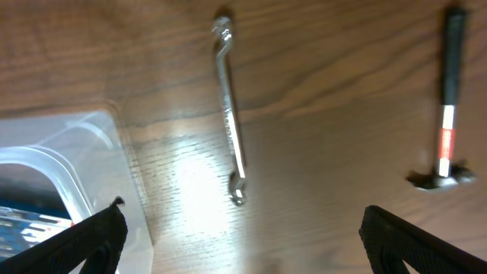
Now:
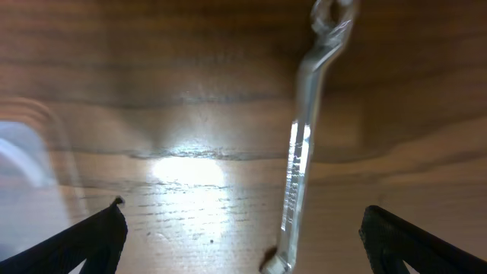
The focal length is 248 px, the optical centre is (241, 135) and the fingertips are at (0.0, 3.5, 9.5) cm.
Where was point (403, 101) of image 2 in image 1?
[277, 66]
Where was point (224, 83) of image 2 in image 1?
[178, 74]
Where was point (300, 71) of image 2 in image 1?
[214, 60]
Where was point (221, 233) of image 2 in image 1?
[198, 167]
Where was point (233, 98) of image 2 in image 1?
[185, 81]
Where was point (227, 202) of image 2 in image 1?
[198, 145]
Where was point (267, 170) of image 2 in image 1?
[214, 121]
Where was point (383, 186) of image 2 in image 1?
[287, 118]
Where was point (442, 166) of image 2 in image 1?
[317, 99]
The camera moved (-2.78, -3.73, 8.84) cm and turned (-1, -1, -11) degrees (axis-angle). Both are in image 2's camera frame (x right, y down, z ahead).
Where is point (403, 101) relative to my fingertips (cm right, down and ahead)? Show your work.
In image 1: (277, 66)
Lens distortion: small
Corrected for the turn = (277, 66) rotated by (1, 1, 11) degrees = (295, 70)
Shift in x = 295 − 403 = -108 px
Pixels from centre = 295 − 241 = 54 px
Depth = (focal length × move right − pixels from centre × move ahead) / shift = (248 × (-2.78) − 54 × 8.84) / (-108) = (-689.44 − 477.36) / (-108) = -1166.8 / (-108) = 10.8 cm
Right of the camera = (x − centre x) × depth / focal length = (403 − 241) × 10.8 / 248 = 7.1 cm
Down from the camera = (y − centre y) × depth / focal length = (101 − 135) × 10.8 / 248 = -1.5 cm
Offset = (right, down, depth) − fingertips = (7.1, -1.5, 10.8) − (0.0, 3.5, 9.5) = (7.1, -5.0, 1.3) cm
Between the fingers? no
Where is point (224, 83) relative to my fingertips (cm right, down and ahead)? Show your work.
In image 1: (178, 74)
Lens distortion: small
Corrected for the turn = (178, 74) rotated by (1, 1, 11) degrees = (195, 59)
Shift in x = 195 − 224 = -29 px
Pixels from centre = 195 − 241 = -46 px
Depth = (focal length × move right − pixels from centre × move ahead) / shift = (248 × (-2.78) − (-46) × 8.84) / (-29) = (-689.44 − (-406.64)) / (-29) = -282.8 / (-29) = 9.8 cm
Right of the camera = (x − centre x) × depth / focal length = (224 − 241) × 9.8 / 248 = -0.7 cm
Down from the camera = (y − centre y) × depth / focal length = (83 − 135) × 9.8 / 248 = -2.1 cm
Offset = (right, down, depth) − fingertips = (-0.7, -2.1, 9.8) − (0.0, 3.5, 9.5) = (-0.7, -5.6, 0.3) cm
Between the fingers? no
